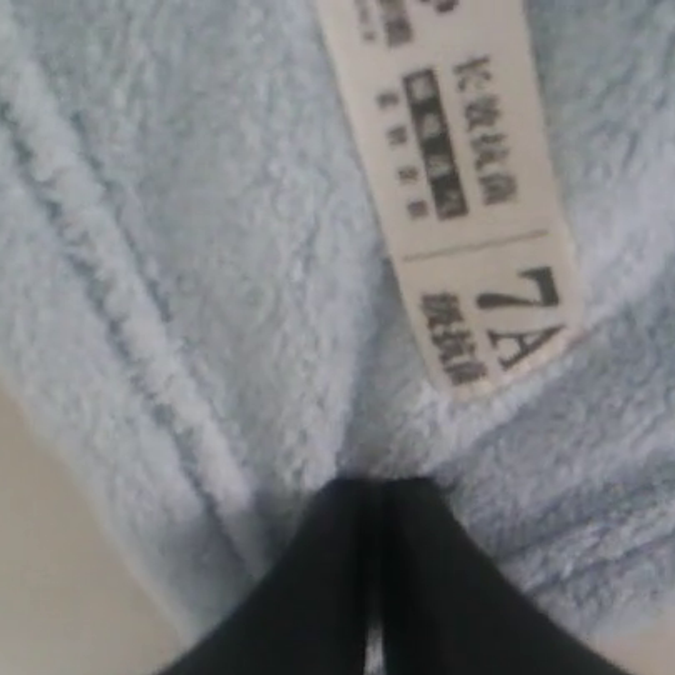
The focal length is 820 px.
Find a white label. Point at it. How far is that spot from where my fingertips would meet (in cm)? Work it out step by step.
Where the fingertips would meet: pixel (381, 581), depth ≈ 12.0 cm
White label: pixel (464, 184), depth ≈ 9.5 cm
Ahead = object depth - fingertip depth = 9.5 - 12.0 = -2.5 cm
Right of the fingertips ≈ 0.9 cm
Down from the fingertips ≈ -5.2 cm
Straight-line distance = √(ahead² + right² + down²) = √((-2.5)² + 0.9² + (-5.2)²) = 5.8 cm
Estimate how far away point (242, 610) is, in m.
0.080
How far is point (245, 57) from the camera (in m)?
0.090
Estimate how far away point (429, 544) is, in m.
0.095
